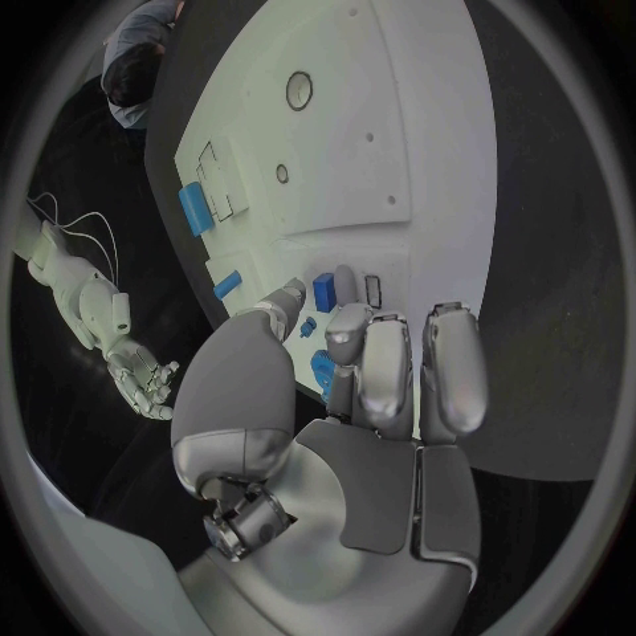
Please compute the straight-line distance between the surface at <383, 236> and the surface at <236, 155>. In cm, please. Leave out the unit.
15.7
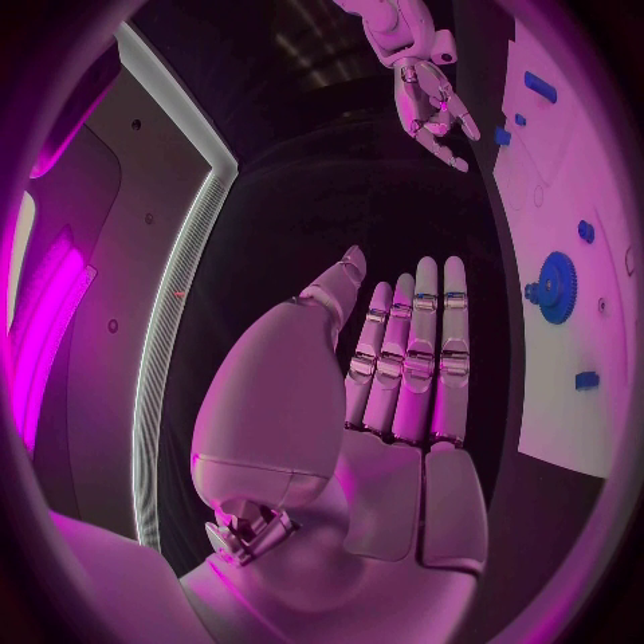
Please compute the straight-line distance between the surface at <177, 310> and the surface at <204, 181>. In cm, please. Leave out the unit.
79.9
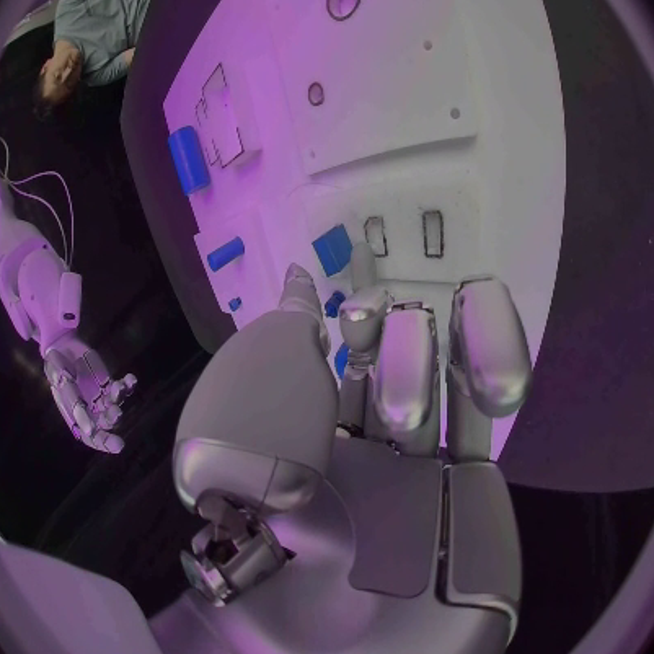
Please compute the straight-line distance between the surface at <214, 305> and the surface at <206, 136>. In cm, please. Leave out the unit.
26.2
